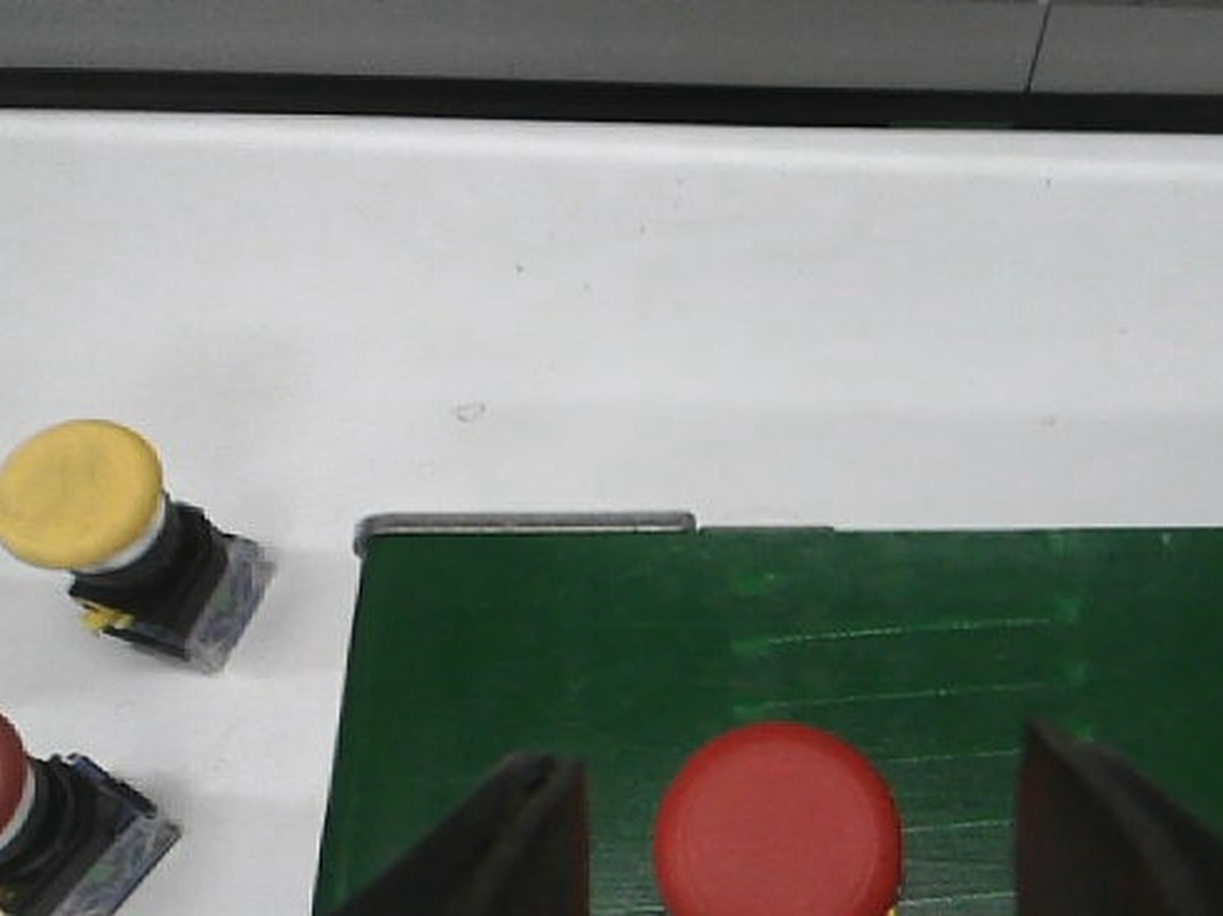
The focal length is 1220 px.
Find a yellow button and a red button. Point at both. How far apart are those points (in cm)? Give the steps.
Yellow button: pixel (81, 485), depth ≈ 28.3 cm
Red button: pixel (779, 837), depth ≈ 18.7 cm
Difference across the image ≈ 17.2 cm
Depth difference = 28.3 - 18.7 = 9.6 cm
Total distance = √(difference across the image² + depth difference²) = √(17.2² + 9.6²) = 19.7 cm
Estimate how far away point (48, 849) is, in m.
0.28
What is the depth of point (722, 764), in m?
0.19
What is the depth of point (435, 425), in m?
0.38
